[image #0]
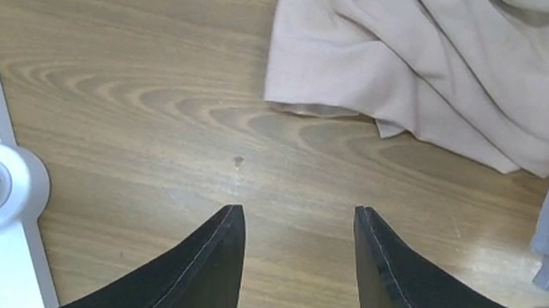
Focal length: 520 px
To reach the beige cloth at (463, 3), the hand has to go right.
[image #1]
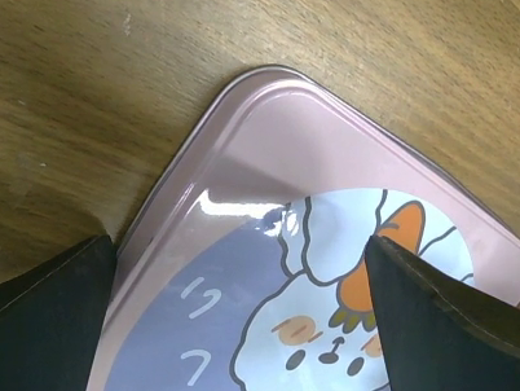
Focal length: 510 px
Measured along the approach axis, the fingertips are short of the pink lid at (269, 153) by 2.4 centimeters.
